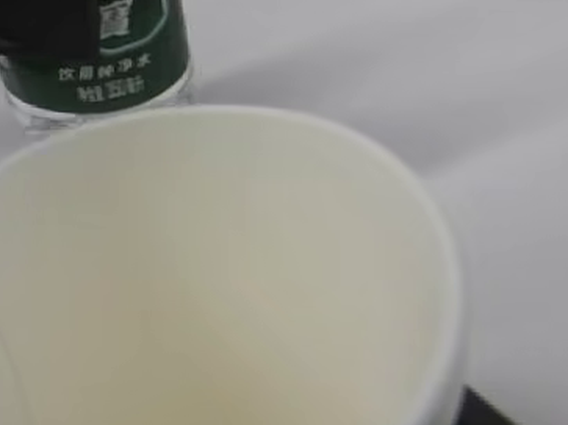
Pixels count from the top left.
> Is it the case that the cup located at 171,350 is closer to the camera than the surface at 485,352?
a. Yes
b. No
a
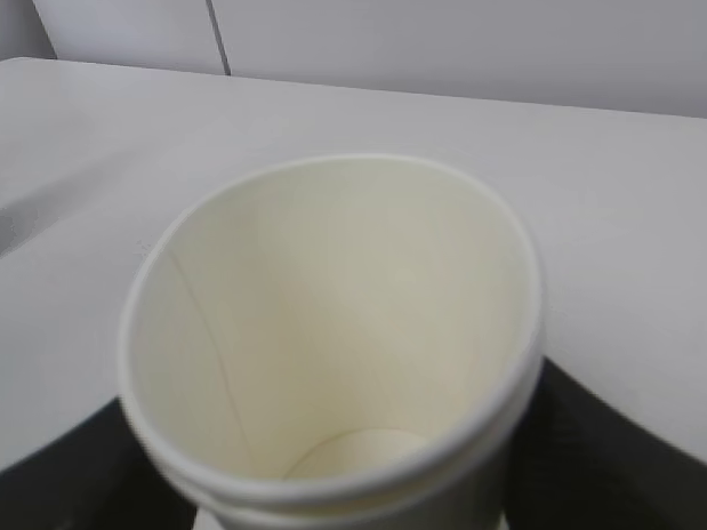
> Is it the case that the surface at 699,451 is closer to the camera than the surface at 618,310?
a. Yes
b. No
a
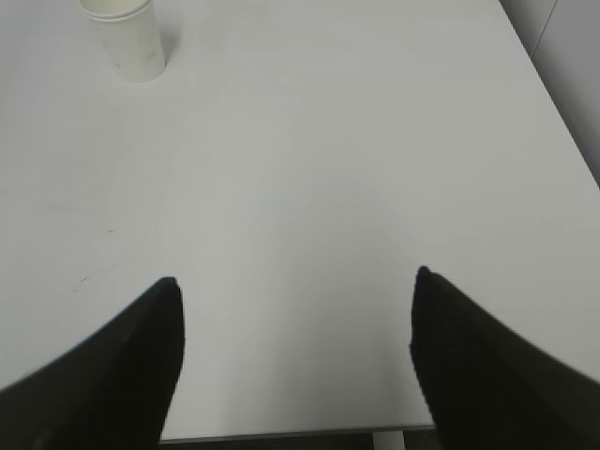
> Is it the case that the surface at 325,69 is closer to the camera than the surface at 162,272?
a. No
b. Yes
a
